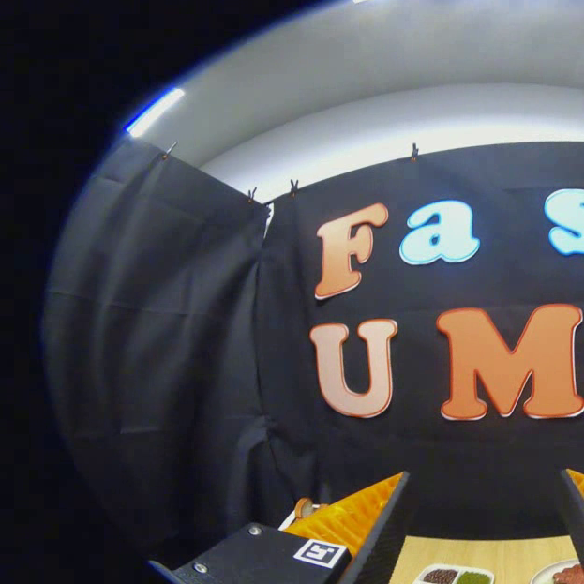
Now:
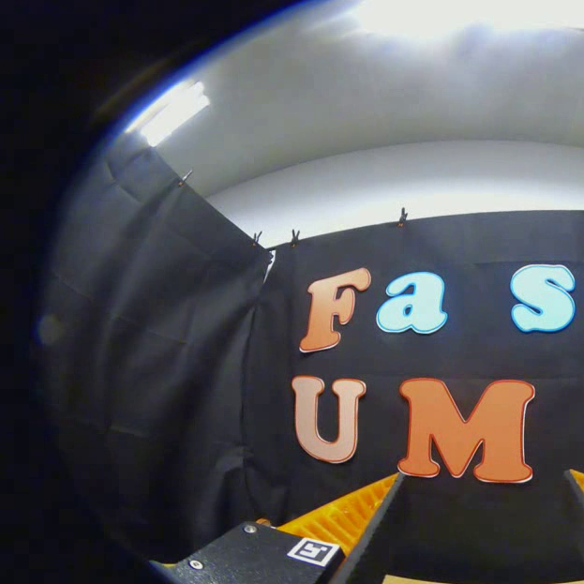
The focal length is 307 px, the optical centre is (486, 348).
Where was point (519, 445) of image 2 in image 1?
[571, 374]
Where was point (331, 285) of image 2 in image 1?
[343, 225]
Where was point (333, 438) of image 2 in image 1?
[364, 388]
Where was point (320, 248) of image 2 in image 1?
[324, 193]
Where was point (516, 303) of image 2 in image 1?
[553, 226]
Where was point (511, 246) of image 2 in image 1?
[539, 172]
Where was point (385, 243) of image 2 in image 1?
[399, 178]
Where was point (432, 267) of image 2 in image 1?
[456, 195]
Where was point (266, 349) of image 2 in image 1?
[276, 304]
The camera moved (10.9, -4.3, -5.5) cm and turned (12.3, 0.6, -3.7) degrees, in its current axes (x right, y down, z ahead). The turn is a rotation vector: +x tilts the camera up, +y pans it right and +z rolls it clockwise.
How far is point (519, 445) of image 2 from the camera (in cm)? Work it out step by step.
Same point in image 1: (571, 374)
Lens distortion: too large to triangulate
Depth by eye ≈ 78.8 cm
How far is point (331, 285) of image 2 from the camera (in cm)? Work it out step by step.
Same point in image 1: (343, 225)
Lens distortion: too large to triangulate
Depth by eye ≈ 105.4 cm
